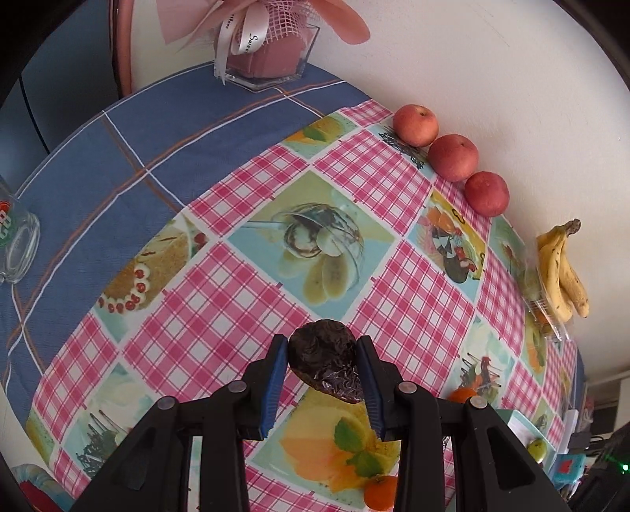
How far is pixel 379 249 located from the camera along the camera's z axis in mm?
225

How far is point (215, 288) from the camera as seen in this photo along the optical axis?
17.0 centimetres

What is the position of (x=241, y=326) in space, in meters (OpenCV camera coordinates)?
(-0.056, 0.036, 0.168)

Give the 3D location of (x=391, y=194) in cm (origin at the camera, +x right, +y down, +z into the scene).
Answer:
(8.2, -9.3, 25.2)

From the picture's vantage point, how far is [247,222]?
0.642 ft

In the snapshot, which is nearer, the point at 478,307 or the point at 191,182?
the point at 191,182

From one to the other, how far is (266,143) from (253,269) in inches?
5.88

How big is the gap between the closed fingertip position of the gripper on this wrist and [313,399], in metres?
0.066

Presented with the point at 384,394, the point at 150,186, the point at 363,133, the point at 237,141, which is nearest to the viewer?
the point at 384,394

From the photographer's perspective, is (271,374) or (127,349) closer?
(271,374)

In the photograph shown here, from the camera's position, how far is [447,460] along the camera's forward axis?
172 mm

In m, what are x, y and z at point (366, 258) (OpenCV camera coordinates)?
(0.043, -0.017, 0.217)

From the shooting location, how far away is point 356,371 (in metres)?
0.111

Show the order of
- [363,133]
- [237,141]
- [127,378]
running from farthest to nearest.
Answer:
1. [363,133]
2. [237,141]
3. [127,378]

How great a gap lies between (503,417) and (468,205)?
30.7 centimetres

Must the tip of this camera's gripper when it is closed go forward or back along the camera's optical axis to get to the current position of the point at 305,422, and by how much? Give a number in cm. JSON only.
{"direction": "forward", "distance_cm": 2.6}

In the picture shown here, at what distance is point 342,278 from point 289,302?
0.167ft

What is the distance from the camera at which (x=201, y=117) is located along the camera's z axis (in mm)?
222

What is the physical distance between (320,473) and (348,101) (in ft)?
1.559

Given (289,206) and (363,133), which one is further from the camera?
(363,133)

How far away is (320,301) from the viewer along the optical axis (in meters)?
0.192

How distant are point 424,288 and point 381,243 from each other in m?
0.063

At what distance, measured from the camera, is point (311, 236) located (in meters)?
0.209

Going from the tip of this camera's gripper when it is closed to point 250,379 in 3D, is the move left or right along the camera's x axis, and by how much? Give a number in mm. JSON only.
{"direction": "left", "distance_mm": 25}

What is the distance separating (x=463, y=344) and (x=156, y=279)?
298 mm

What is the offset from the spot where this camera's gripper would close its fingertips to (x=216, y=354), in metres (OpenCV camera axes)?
(-0.073, 0.020, 0.025)

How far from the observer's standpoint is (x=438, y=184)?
0.994 ft
